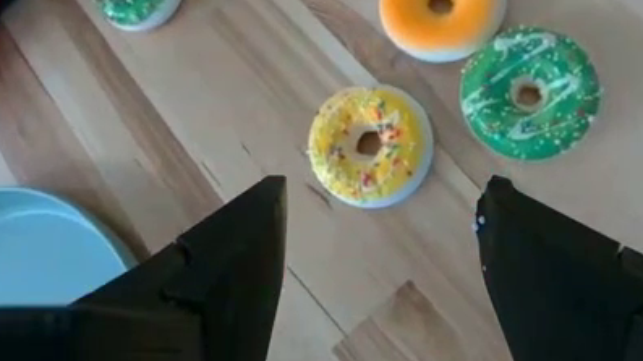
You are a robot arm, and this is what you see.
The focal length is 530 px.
<question>To get the tool pointing straight at the orange donut near (441, 2), which way do I go and by how much? A rough figure will do. Spell it out.</question>
<answer>three centimetres to the right; three centimetres up</answer>
<question>What advance is still needed to bring the fingertips level with the orange donut near (441, 2)? A rough figure will do. Spell it out.</question>
<answer>twelve centimetres</answer>
<question>How much reach is still needed along the approach axis to get level with the yellow donut near (371, 148)? A rough figure will do. Spell it out.</question>
<answer>ten centimetres</answer>
